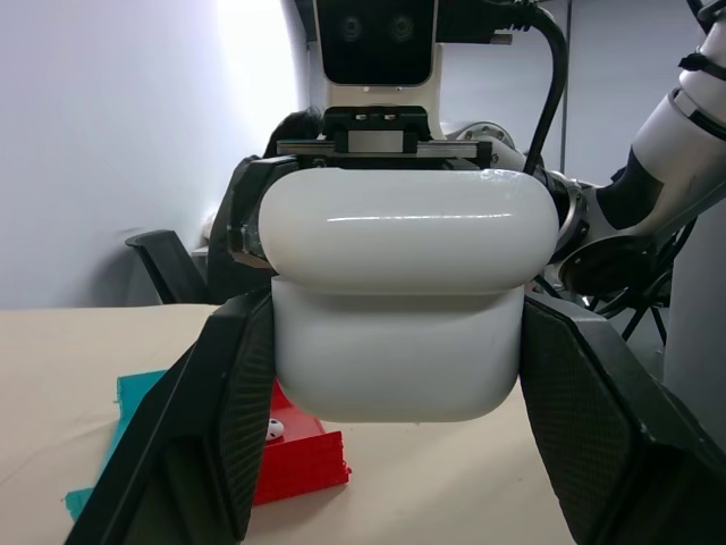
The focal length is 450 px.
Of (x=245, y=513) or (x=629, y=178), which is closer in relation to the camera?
(x=245, y=513)

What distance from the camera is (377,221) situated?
7.6cm

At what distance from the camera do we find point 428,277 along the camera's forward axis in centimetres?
8.0

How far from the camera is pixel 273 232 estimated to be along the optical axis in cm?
8.1

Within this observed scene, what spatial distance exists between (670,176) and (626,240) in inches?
2.01

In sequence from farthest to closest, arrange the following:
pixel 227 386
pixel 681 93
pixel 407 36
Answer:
pixel 681 93, pixel 407 36, pixel 227 386

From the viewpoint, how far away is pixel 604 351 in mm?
69

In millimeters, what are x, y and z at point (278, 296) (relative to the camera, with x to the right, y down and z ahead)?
(-17, 5, 90)

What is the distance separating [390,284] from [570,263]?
0.291m

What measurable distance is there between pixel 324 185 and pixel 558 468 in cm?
6.4

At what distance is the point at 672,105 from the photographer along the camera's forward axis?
27.3 cm

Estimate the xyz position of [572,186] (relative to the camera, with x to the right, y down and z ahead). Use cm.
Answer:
(15.0, -6.2, 31.4)

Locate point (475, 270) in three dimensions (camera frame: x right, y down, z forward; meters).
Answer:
(0.020, -0.001, 0.078)

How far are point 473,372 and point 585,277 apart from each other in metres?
0.287

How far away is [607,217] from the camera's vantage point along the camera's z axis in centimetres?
31.3

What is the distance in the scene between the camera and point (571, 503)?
71 mm

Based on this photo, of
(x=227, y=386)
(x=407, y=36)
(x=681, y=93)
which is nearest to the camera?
(x=227, y=386)

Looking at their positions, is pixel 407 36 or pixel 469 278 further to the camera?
pixel 407 36

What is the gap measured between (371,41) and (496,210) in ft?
0.348

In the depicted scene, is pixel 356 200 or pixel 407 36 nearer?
pixel 356 200

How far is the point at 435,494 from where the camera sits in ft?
0.960

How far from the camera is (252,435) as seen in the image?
0.250 ft
